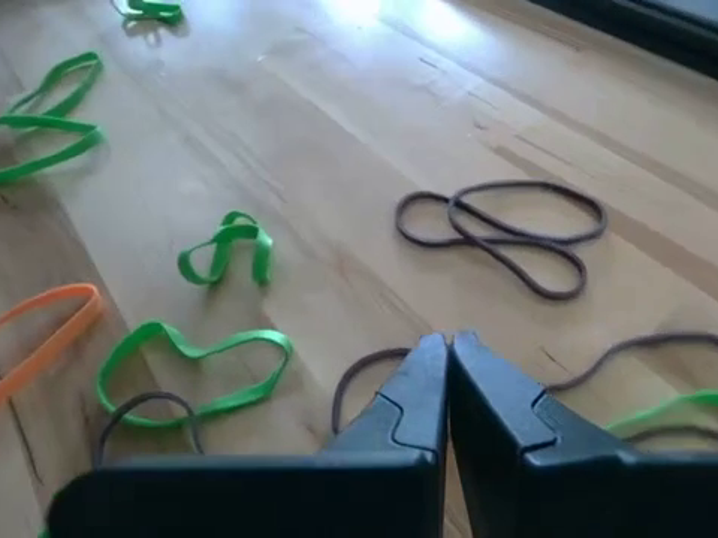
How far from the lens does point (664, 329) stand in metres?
0.17

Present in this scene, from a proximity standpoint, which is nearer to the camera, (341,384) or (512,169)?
(341,384)

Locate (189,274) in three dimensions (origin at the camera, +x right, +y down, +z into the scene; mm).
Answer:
(-65, 2, 194)

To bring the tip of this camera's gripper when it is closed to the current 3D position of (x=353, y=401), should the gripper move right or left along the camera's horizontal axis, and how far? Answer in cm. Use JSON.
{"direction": "left", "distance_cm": 2.3}

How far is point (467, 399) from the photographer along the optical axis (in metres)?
0.08

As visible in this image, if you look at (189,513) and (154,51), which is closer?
(189,513)

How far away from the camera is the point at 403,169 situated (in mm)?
234

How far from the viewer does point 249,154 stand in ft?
0.83

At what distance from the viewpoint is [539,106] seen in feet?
0.84

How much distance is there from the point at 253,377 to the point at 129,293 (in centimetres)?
6.9

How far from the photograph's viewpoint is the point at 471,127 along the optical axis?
0.25 metres

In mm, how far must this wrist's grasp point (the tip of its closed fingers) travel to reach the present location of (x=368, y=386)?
65

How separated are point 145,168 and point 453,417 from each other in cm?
22.2

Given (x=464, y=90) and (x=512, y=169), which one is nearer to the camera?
(x=512, y=169)

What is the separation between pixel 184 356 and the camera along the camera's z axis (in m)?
0.18

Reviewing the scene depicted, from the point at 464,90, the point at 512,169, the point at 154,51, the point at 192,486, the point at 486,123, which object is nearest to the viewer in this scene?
the point at 192,486

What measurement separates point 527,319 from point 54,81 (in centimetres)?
31.5

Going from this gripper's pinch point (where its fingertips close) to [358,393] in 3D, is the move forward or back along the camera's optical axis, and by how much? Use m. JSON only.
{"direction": "forward", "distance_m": 0.058}

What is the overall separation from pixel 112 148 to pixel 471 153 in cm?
18.7

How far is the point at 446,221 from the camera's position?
21.0 centimetres

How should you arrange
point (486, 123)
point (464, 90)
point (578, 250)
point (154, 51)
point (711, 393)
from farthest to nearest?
point (154, 51) → point (464, 90) → point (486, 123) → point (578, 250) → point (711, 393)

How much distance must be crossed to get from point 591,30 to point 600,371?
0.25m

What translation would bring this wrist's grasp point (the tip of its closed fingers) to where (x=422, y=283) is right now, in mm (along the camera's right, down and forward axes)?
(4, -13, 83)

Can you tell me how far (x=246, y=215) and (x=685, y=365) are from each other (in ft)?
0.60

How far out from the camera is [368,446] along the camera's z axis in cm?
5.9

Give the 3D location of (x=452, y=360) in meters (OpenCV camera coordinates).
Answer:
(0.017, 0.017, 0.087)

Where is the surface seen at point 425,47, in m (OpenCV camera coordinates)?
(0.043, -0.141, 0.305)
